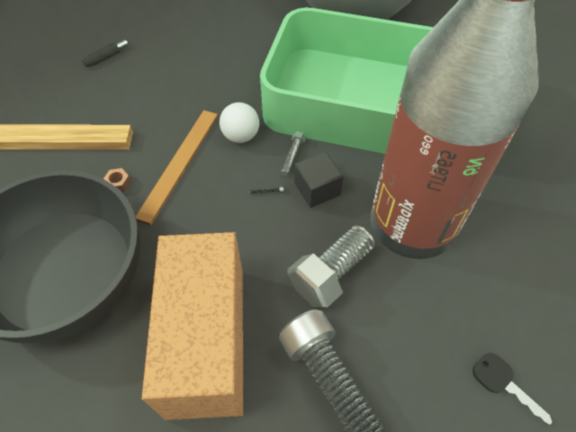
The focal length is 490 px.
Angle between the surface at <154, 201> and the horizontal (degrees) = 0
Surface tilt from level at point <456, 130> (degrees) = 90
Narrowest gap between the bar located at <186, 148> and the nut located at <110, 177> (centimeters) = 2
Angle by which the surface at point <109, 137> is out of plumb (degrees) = 89
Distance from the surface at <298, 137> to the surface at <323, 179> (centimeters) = 6
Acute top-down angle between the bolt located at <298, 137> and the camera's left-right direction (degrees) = 72
